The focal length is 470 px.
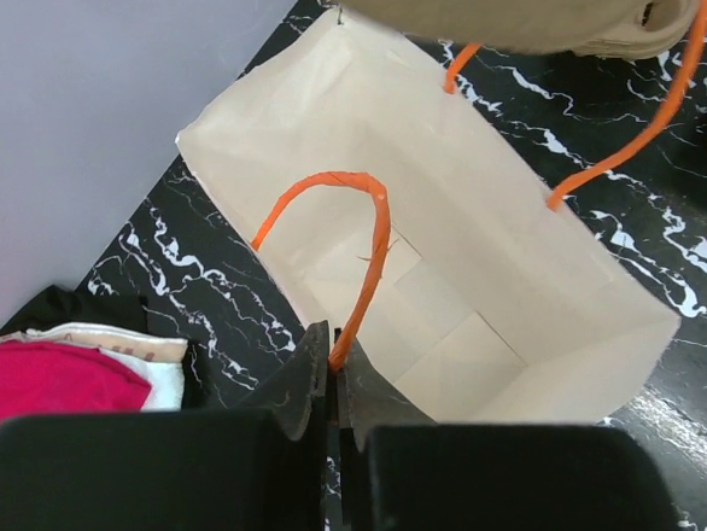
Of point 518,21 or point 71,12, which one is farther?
point 71,12

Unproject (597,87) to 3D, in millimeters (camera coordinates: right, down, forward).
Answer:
(232, -169, 452)

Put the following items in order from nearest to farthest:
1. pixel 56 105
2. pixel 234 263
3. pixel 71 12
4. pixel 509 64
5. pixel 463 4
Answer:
pixel 463 4 → pixel 71 12 → pixel 56 105 → pixel 509 64 → pixel 234 263

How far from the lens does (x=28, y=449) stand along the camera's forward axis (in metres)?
0.031

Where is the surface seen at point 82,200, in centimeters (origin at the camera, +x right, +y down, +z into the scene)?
(-30.1, -7.2, 51.4)

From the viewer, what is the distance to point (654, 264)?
16.31 inches

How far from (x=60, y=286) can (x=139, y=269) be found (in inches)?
3.97

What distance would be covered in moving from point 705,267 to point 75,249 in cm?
64.7

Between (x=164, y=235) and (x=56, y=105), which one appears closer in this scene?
(x=56, y=105)

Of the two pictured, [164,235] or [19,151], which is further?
[164,235]

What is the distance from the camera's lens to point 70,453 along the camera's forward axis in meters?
0.031

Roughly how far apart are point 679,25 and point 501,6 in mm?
398

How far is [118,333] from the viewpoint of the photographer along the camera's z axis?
0.530 metres

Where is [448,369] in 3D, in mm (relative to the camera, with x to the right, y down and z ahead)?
(88, 97, 436)

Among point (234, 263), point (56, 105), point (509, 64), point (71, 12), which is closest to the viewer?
point (71, 12)

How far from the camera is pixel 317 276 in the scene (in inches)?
18.80

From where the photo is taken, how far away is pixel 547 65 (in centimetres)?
46.9

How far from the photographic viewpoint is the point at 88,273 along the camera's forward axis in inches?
23.14

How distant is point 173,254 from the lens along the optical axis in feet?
1.826

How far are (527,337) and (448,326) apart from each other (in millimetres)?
71

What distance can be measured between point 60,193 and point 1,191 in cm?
5.7

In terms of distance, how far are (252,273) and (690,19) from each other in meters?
0.455

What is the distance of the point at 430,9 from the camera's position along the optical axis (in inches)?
3.37
